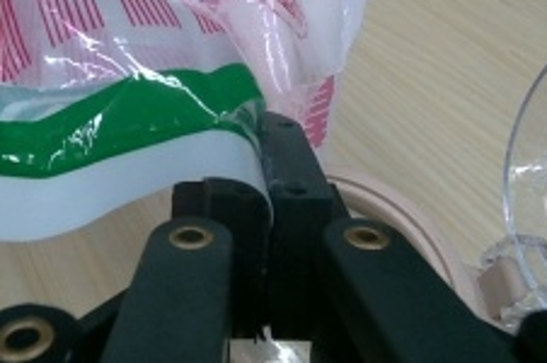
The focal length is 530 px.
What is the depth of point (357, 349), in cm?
6.7
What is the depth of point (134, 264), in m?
0.238
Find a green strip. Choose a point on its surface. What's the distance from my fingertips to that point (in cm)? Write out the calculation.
Where the fingertips would meet: at (244, 151), depth ≈ 11.2 cm
Green strip: at (163, 105), depth ≈ 11.0 cm
Ahead = object depth - fingertip depth = 11.0 - 11.2 = -0.2 cm
Right of the fingertips ≈ -1.7 cm
Down from the fingertips ≈ -1.0 cm
Straight-line distance = √(ahead² + right² + down²) = √((-0.2)² + (-1.7)² + (-1.0)²) = 2.0 cm
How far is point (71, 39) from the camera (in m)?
0.109
